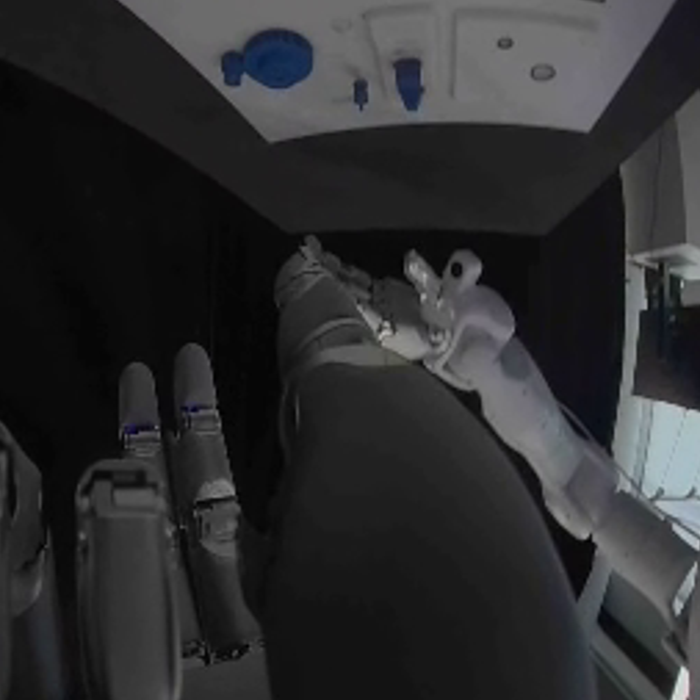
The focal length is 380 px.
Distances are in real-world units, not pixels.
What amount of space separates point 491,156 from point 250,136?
31.2cm

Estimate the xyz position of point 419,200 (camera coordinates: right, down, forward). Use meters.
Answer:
(0.127, -0.215, 0.663)

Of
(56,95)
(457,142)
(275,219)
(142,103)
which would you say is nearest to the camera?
(56,95)

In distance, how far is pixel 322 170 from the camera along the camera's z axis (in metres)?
0.550

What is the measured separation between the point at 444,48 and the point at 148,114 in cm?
30.5

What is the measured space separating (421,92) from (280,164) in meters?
0.247

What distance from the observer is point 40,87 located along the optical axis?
0.790 feet

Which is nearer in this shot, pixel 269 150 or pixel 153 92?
pixel 153 92

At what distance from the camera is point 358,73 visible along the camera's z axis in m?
0.328

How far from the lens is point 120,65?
0.871 feet

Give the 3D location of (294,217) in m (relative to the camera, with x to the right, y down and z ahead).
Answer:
(-0.108, -0.222, 0.757)

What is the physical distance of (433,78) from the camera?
328 millimetres

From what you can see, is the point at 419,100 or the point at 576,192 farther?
the point at 576,192

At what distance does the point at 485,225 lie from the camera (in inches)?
30.08

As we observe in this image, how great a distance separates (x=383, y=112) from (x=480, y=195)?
28.5 centimetres

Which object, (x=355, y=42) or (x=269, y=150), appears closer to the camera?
(x=355, y=42)

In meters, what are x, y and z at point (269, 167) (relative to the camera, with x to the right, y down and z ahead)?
(-0.111, -0.221, 0.531)

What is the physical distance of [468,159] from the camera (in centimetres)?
49.6

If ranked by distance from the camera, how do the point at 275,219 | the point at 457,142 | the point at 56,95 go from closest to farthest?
the point at 56,95 < the point at 457,142 < the point at 275,219

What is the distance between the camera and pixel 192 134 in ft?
1.348

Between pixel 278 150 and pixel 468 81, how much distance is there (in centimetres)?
25.9

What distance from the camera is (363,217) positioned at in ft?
2.504

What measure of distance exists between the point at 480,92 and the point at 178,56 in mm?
279
